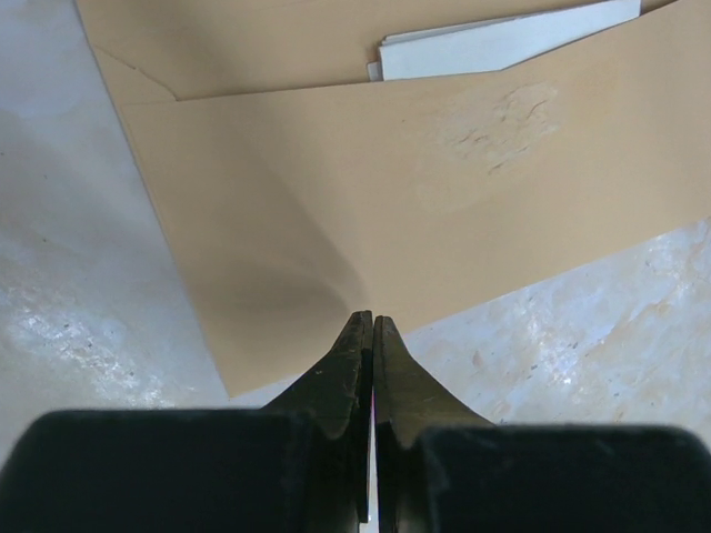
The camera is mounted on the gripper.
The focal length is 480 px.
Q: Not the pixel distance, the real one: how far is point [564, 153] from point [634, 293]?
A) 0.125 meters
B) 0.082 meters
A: B
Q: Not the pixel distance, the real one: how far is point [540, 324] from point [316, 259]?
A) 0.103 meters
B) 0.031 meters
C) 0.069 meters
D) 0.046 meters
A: A
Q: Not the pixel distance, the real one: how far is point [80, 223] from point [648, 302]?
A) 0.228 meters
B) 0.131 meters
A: A
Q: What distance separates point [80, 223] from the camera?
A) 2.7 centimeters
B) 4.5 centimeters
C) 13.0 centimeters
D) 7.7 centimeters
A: C
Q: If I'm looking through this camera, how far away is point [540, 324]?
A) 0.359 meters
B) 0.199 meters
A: B
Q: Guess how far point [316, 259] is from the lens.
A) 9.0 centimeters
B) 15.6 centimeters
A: B
